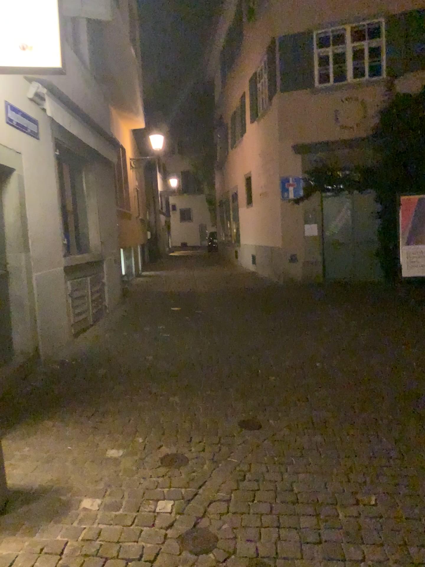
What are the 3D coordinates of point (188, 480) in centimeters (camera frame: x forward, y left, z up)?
(281, 14, -121)

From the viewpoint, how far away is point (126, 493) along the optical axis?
267 centimetres

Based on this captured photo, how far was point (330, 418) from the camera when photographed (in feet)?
12.2

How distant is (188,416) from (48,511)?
4.74 ft

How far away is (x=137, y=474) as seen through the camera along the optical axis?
2.88 meters

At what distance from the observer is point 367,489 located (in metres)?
2.71

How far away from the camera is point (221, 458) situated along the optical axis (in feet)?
10.1

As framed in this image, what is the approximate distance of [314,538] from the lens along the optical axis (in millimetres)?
2297

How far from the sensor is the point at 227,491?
8.85ft

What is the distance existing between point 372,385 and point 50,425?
9.46ft

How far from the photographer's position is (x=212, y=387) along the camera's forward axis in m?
4.43

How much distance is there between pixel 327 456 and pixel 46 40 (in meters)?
3.62

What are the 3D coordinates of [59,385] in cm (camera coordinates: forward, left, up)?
(442, 143, -102)

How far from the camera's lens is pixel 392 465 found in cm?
299

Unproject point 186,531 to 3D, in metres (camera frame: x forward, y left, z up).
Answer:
(2.35, 0.13, -1.27)
